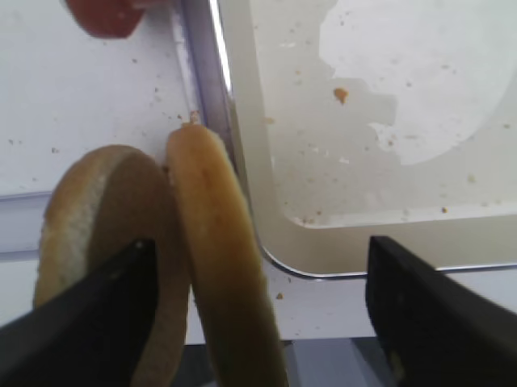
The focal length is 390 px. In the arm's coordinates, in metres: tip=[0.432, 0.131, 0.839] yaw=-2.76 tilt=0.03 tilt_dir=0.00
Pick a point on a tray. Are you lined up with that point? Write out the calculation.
Tray: pixel (267, 201)
Going straight down, the gripper lands at: (262, 266)
Offset right in the image ≈ 0.001 m
Offset up in the image ≈ -0.006 m, ignoring height (the point only appears above the landing spot because of the viewpoint)
Image right, in the arm's axes = (cos(yaw), sin(yaw)) = (cos(-2.76), sin(-2.76)) = (-0.928, -0.372)
Image up, in the arm's axes = (-sin(yaw), cos(yaw)) = (0.372, -0.928)
Move = offset right * image right + offset up * image up = 0.001 * (-0.928, -0.372) + (-0.006) * (0.372, -0.928) = (-0.003, 0.005) m
Goal = tip + move = (0.432, 0.131) + (-0.003, 0.005) = (0.429, 0.136) m
Length of the move = sqrt((-0.003)^2 + 0.005^2) = 0.006 m
Lined up (within 0.02 m)? 0.006 < 0.02, so yes
